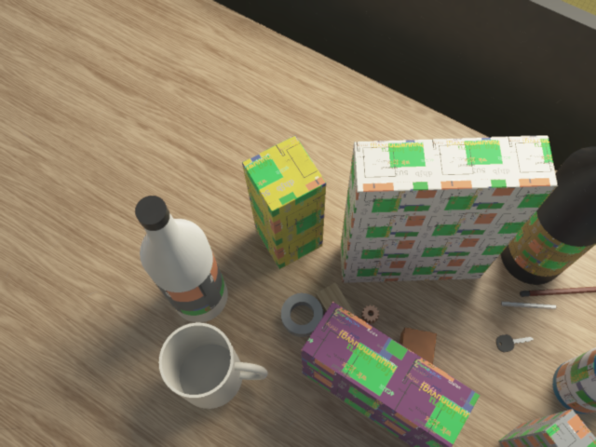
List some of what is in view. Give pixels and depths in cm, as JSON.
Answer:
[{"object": "bottle", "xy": [180, 262], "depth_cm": 68.8}]

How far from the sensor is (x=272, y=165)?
0.73 metres

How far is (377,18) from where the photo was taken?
102.3 centimetres

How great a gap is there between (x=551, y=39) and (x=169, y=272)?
0.58 meters

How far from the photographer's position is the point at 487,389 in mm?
841

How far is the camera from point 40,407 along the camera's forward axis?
842mm

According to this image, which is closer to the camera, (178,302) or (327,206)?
(178,302)

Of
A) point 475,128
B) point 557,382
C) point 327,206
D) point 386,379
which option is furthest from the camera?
point 475,128

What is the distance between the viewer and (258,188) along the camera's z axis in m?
0.72

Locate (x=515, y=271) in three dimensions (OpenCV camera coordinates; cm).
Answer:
(29.4, 6.5, 88.2)

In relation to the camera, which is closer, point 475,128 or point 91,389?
point 91,389

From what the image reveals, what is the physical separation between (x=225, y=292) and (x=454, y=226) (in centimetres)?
32.6

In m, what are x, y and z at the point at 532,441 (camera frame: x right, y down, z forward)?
(0.254, 0.237, 0.707)

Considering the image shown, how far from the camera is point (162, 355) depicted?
750mm

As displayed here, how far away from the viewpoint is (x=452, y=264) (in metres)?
0.83

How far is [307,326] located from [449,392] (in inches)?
9.11

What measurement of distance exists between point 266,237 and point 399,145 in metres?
0.28

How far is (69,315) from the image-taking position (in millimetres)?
886
